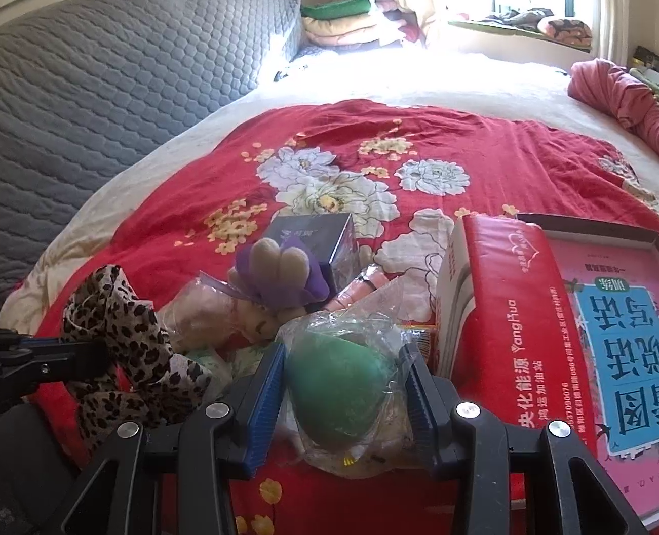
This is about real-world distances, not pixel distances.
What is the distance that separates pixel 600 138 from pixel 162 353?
885mm

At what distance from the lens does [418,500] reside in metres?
0.15

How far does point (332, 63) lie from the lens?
1258 mm

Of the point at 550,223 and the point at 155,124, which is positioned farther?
the point at 155,124

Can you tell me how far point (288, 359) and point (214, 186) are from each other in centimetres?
42.2

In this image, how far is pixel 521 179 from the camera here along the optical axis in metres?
0.38

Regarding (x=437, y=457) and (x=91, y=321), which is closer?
(x=437, y=457)

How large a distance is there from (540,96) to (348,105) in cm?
67.4

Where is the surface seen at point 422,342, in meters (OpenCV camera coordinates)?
(0.062, 0.050, 0.198)

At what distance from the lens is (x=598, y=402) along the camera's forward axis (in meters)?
0.15

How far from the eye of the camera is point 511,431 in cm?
6.6

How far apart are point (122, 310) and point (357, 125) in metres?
0.52

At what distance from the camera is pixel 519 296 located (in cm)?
14.6

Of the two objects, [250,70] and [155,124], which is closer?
[155,124]

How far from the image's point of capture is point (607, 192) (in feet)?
1.01

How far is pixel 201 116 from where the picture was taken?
87.2 centimetres

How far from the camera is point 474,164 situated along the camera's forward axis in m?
0.42

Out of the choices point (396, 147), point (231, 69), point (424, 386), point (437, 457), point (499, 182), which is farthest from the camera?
point (231, 69)

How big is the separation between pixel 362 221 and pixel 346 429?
0.28m

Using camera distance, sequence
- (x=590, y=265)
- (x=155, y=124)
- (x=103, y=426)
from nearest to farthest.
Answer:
1. (x=103, y=426)
2. (x=590, y=265)
3. (x=155, y=124)

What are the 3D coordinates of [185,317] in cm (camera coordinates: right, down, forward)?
(-10.4, 3.6, 20.6)

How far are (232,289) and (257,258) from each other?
0.149 feet

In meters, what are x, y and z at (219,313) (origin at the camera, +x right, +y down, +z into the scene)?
(-0.080, 0.033, 0.216)
